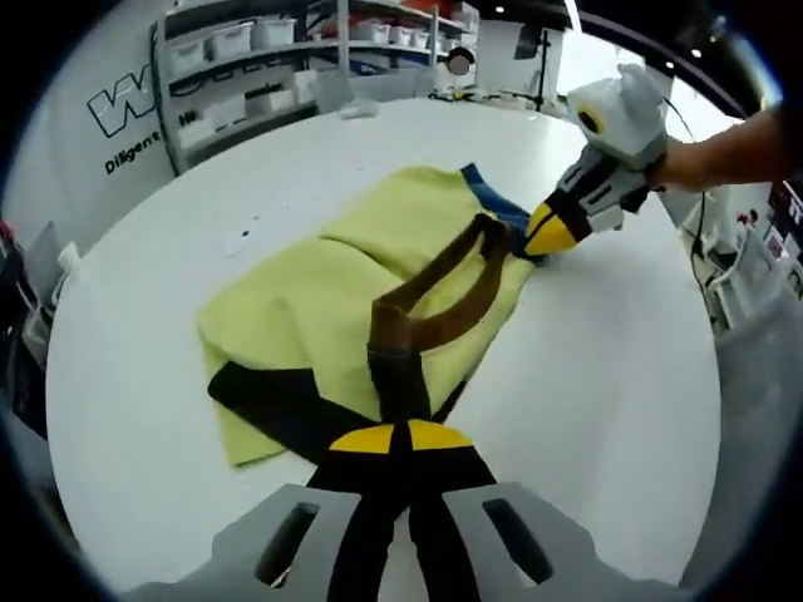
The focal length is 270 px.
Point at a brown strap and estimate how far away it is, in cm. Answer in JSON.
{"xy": [394, 331], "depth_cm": 13.8}
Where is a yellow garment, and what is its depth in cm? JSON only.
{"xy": [296, 312], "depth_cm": 16.2}
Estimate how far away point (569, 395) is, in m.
0.149
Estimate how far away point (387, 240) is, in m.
0.215
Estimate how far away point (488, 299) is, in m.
0.186
